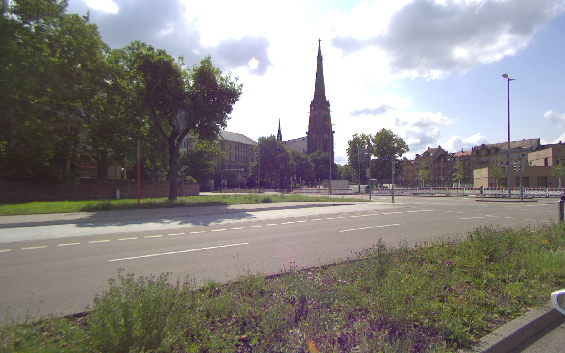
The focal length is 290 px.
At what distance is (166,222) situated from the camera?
37.7 feet

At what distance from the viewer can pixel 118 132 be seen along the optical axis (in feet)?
111

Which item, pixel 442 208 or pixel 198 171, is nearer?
pixel 442 208

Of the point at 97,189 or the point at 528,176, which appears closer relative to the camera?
the point at 97,189

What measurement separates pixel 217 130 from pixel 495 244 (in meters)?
19.6

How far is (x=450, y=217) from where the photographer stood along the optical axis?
36.8ft

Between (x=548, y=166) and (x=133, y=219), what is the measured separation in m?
55.2

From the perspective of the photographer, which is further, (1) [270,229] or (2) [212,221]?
(2) [212,221]

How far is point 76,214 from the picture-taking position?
482 inches

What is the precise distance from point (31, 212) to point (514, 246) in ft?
57.1

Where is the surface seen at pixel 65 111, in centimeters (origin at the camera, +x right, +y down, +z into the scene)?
(-2965, -869, 3912)

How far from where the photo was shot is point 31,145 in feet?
81.3

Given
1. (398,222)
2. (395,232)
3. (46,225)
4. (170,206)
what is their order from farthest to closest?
(170,206), (46,225), (398,222), (395,232)

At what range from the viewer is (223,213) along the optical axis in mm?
14296

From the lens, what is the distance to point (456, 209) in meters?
14.5

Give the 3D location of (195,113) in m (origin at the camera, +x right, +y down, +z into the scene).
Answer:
(-5.99, -4.23, 19.44)

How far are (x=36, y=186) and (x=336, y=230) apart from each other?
31690 millimetres

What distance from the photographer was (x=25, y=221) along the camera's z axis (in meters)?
10.9

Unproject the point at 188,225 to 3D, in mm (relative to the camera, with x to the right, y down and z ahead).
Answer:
(-3555, 1671, 10742)

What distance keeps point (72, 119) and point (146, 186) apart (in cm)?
1390

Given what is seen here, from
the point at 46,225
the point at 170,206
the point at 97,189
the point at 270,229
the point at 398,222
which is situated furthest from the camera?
the point at 97,189

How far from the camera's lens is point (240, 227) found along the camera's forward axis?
32.1ft

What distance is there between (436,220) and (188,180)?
1777 inches
